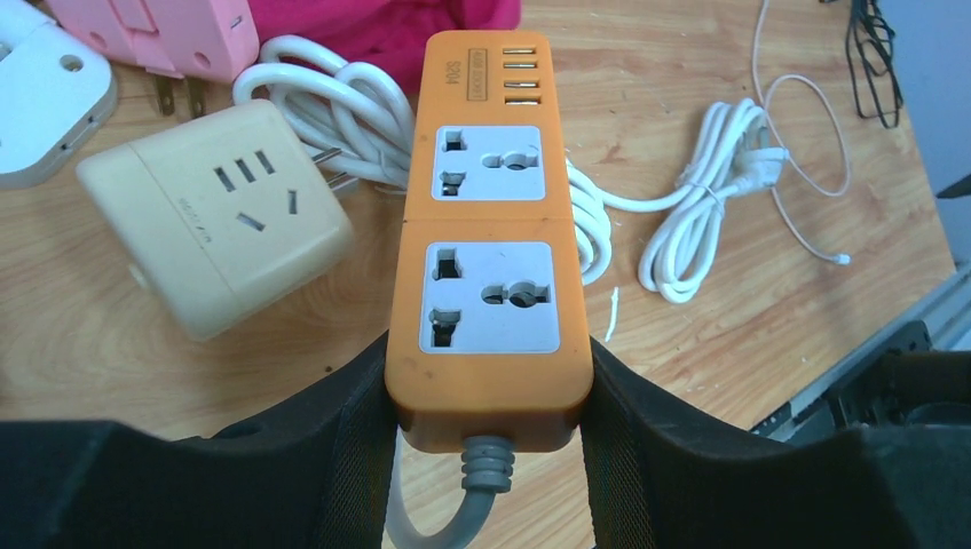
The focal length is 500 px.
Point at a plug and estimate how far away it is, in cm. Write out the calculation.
Position in the image: (211, 193)
Endpoints: (172, 128), (273, 301)
Size in the image = √((273 - 172)² + (301 - 128)²) = 200 px
Physical size ≈ 5.8 cm
Distance = focal length × physical size / size in the image = 500 × 5.8 / 200 = 14.5 cm
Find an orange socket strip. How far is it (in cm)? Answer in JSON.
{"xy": [490, 363], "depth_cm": 11.3}
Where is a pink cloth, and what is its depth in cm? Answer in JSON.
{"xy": [376, 31], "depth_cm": 21.1}
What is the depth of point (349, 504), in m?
0.091
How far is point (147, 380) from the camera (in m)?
0.172
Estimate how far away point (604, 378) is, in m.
0.108
